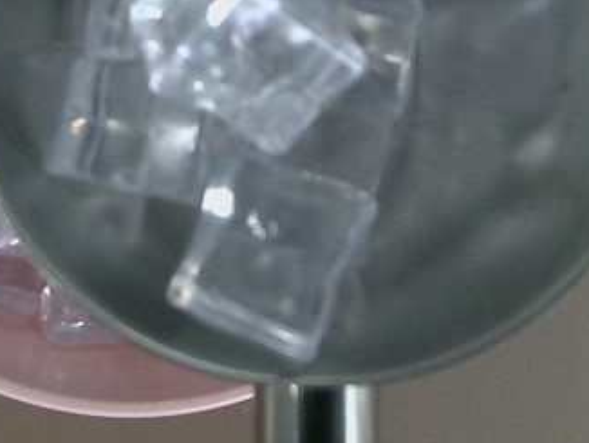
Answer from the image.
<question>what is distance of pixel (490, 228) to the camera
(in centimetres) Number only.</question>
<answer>12.1</answer>
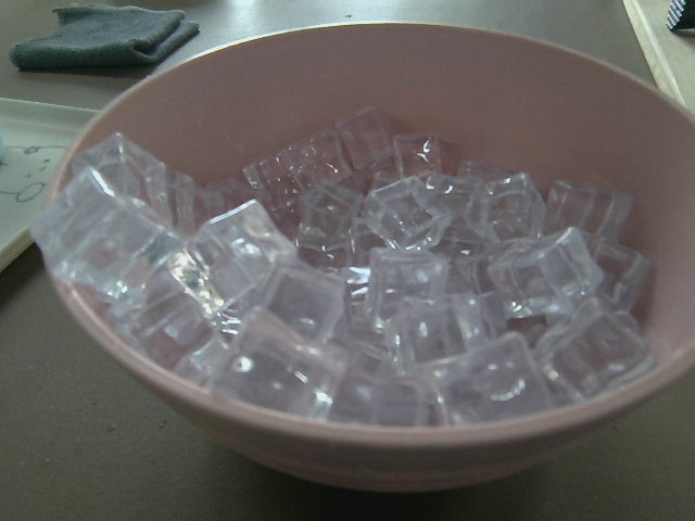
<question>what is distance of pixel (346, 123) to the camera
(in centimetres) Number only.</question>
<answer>23.6</answer>
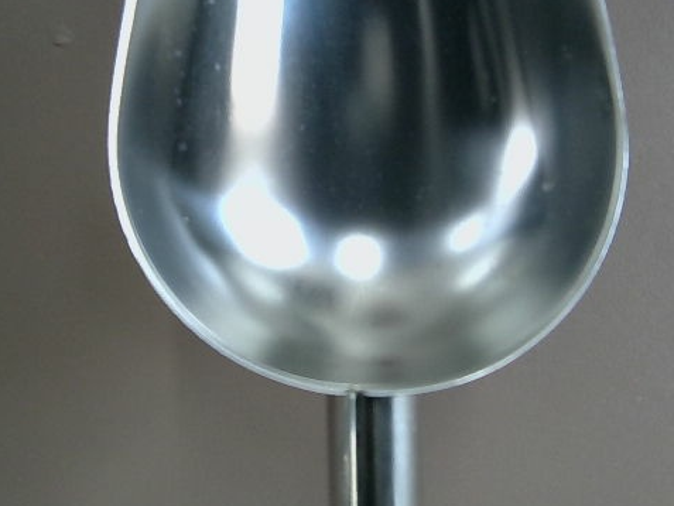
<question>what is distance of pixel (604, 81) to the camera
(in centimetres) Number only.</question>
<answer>14.3</answer>
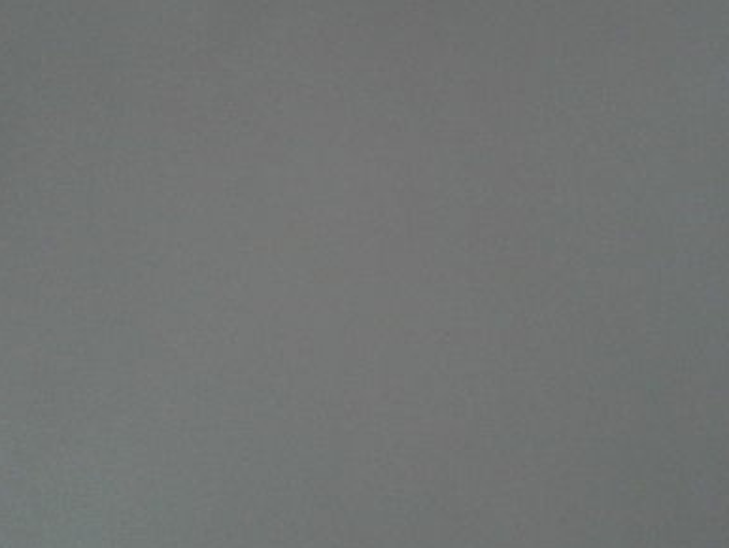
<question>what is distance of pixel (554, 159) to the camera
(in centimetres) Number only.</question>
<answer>33.4</answer>
